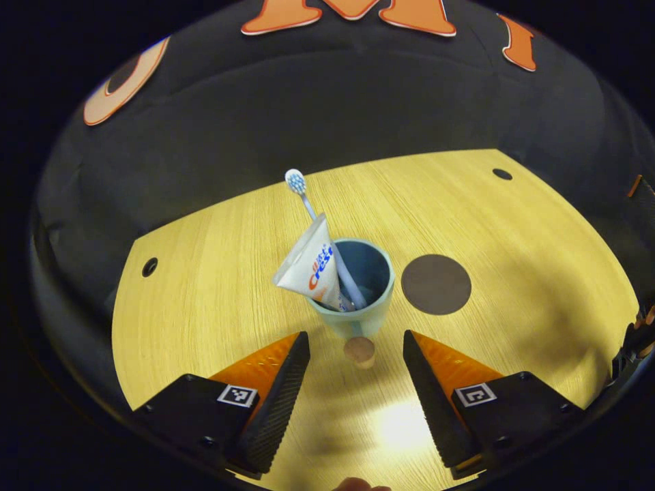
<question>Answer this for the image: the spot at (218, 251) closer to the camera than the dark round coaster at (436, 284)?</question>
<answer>nope</answer>
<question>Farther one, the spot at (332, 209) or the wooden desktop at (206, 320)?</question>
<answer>spot at (332, 209)</answer>
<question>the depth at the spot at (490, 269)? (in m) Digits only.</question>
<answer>0.29</answer>
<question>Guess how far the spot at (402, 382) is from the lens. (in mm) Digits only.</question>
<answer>216</answer>
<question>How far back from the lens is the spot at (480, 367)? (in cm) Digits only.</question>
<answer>8</answer>
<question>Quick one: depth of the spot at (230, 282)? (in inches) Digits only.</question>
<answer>14</answer>
